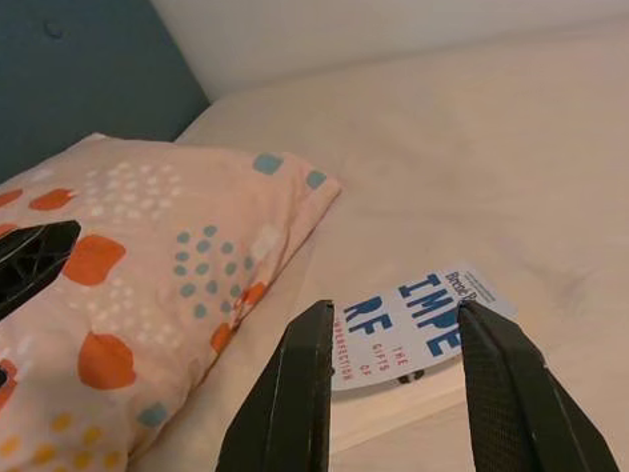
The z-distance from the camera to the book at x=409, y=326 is 18 inches.
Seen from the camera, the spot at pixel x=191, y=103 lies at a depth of 40 inches.
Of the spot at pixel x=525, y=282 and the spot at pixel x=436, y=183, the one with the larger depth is the spot at pixel x=436, y=183.
